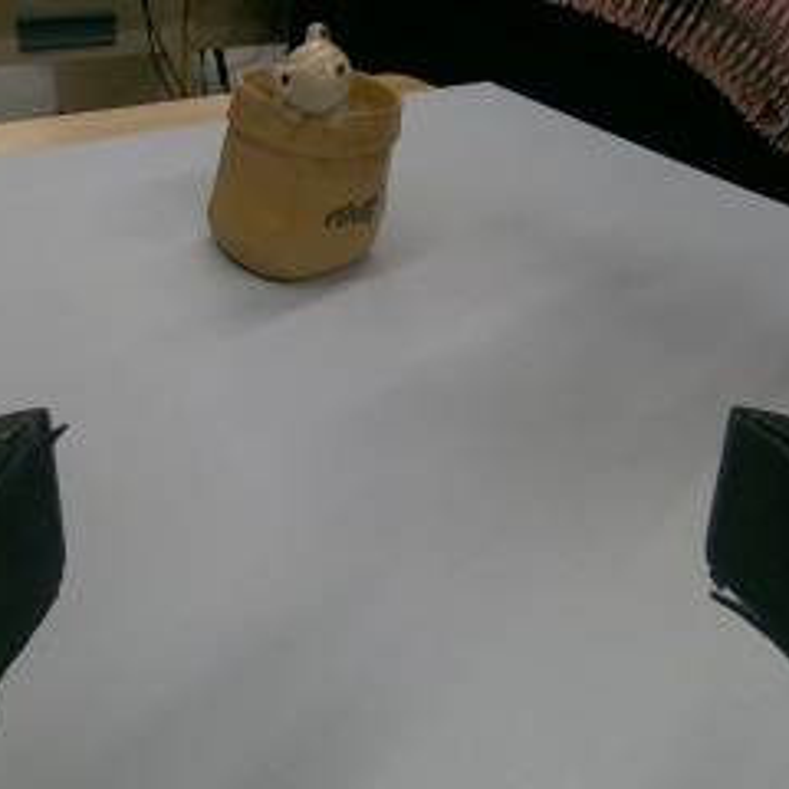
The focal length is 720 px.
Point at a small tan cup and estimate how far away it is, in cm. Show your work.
Location: (297, 205)
Edge pixels: (222, 156), (383, 190)
Apparent span = sqrt((383 - 222)**2 + (190 - 156)**2) = 165 px
Actual span ~ 7.3 cm
Distance from the camera = focal length * actual span / apparent span = 720 * 7.3 / 165 = 31.9 cm
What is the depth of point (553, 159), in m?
0.522
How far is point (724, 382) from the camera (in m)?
0.321
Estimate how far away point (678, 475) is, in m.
0.267
